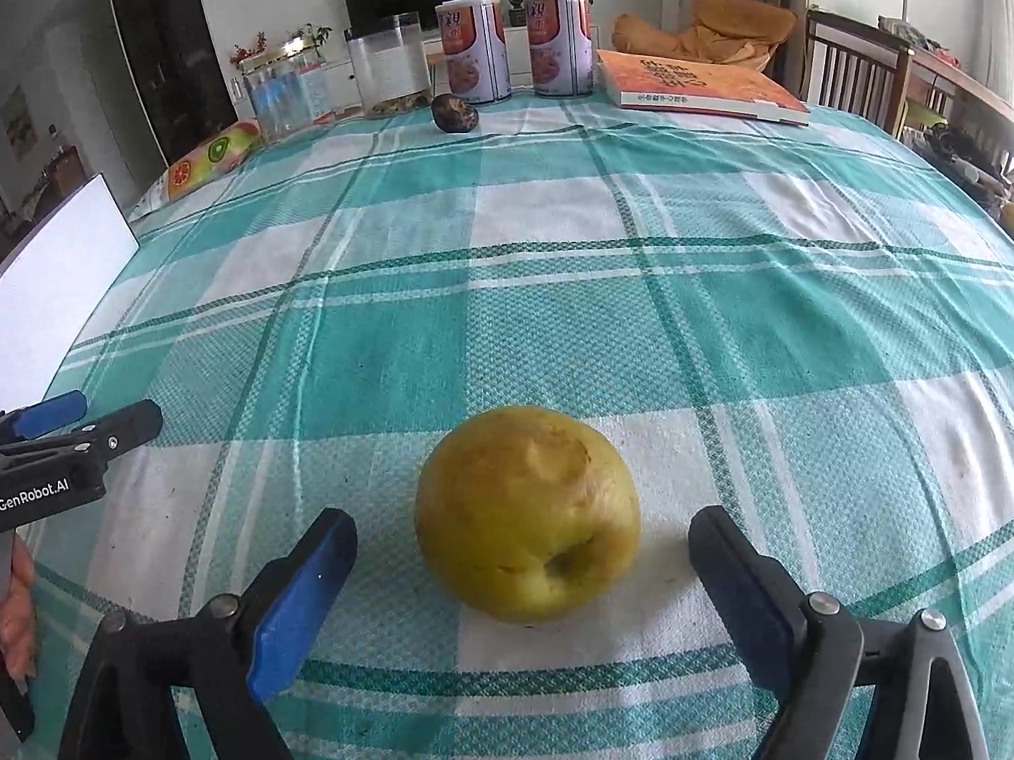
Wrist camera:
Operator: Determine the physical width of the yellow fruit at (529, 512). Measure in mm. Leave out the unit.
Robot: 46
Operator: Which is nearer to us in this shot, the yellow fruit at (529, 512) or the fruit-print pack at (211, 156)?
Robot: yellow fruit
Operator: How distant is the orange book at (693, 84) from the dark brown fruit at (454, 114)? Measure in mm. Leave out the unit.
Robot: 230
